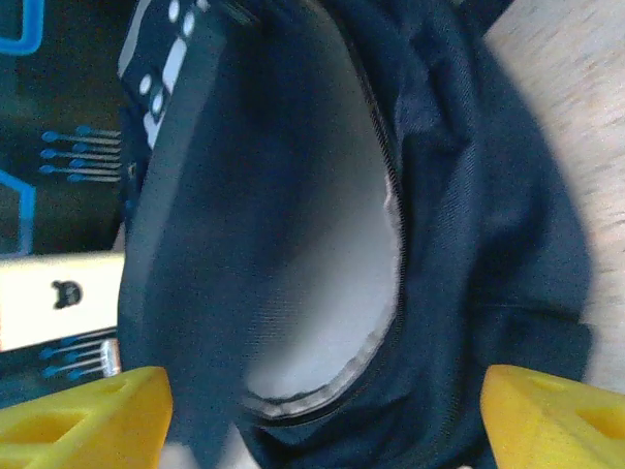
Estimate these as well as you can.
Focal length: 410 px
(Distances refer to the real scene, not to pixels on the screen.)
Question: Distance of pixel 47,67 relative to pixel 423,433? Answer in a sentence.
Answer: The real-world distance between pixel 423,433 and pixel 47,67 is approximately 55.8 centimeters.

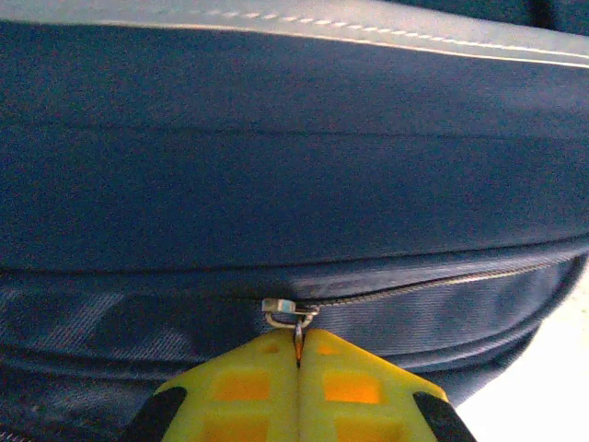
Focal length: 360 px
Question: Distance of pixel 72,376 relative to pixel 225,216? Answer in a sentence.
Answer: The real-world distance between pixel 225,216 and pixel 72,376 is approximately 5.3 centimeters.

